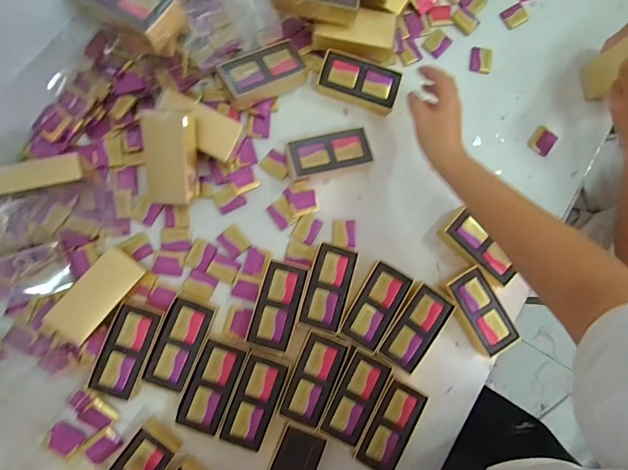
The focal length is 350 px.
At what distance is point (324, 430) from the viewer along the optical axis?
1.452 ft

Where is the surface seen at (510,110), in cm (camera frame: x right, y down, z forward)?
(31.0, -19.7, 54.8)

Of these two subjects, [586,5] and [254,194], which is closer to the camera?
[254,194]

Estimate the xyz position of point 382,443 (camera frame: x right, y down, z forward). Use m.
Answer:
(0.087, 0.265, 0.442)

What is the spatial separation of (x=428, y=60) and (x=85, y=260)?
0.579 m

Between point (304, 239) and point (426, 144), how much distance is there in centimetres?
20.3

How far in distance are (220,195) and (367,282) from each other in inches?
9.29

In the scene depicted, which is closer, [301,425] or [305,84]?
[301,425]

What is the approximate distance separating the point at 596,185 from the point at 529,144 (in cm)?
26.7

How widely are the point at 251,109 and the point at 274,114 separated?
0.034 meters

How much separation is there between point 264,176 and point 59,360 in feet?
1.168

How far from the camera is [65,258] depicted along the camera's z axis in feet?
1.517

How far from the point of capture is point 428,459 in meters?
0.469

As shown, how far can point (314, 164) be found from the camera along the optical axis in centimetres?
47.5

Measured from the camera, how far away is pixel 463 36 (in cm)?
55.0

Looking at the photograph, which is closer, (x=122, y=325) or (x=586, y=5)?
(x=122, y=325)

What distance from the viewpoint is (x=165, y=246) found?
0.479 m

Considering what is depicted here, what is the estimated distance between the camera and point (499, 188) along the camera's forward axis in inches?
14.22

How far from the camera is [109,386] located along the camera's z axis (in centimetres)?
42.9

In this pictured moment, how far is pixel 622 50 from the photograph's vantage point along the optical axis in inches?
19.26

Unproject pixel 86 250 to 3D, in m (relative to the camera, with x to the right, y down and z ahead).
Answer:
(-0.303, 0.021, 0.462)
